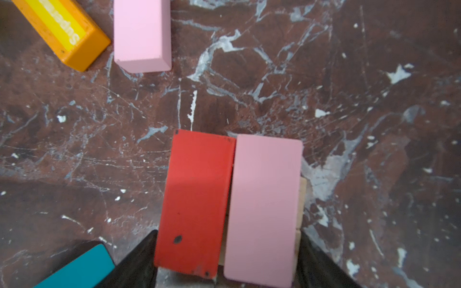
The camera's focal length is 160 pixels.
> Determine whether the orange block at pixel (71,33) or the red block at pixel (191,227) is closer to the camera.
The red block, I think.
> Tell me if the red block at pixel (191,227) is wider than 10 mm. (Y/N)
Y
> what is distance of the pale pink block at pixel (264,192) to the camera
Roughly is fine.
Estimated at 72 mm.
